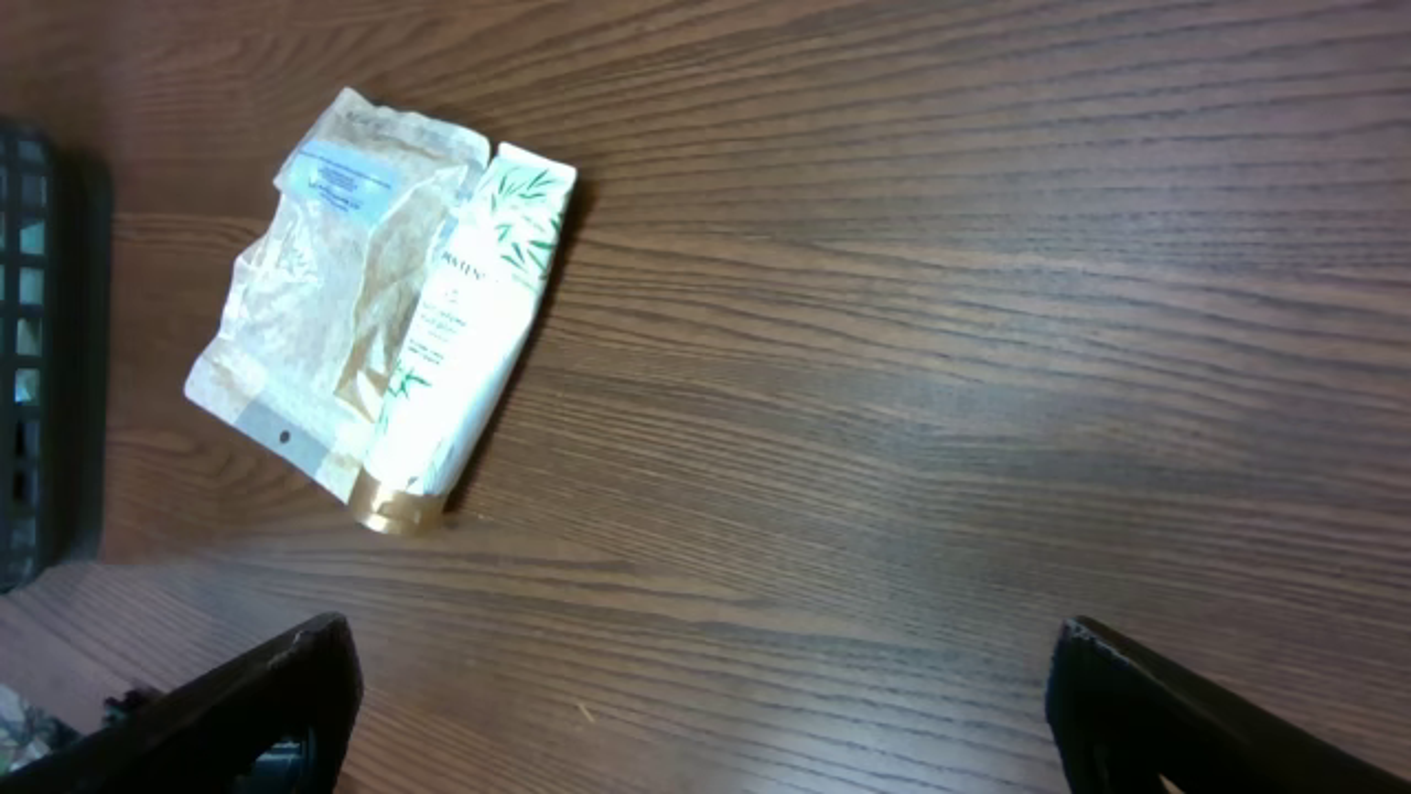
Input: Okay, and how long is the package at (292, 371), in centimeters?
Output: 21.9
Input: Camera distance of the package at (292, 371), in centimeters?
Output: 42.4
